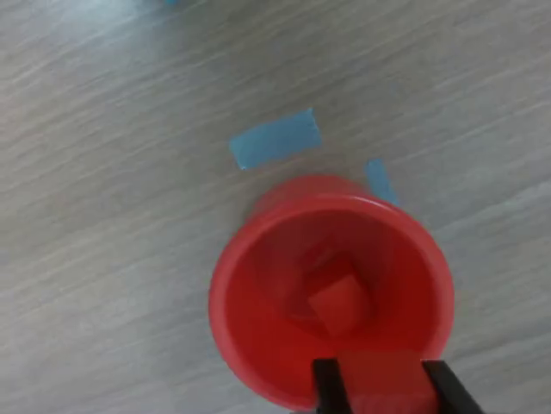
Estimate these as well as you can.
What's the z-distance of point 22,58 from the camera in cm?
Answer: about 24.9 centimetres
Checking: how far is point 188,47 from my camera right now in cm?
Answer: about 24.8 centimetres
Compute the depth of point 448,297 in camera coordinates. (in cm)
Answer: about 20.4 centimetres
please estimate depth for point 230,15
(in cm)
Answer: about 24.4 centimetres
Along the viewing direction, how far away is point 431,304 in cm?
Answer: about 21.1 centimetres
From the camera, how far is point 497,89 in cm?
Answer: about 25.4 centimetres
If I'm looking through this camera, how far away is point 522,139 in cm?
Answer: about 26.0 centimetres
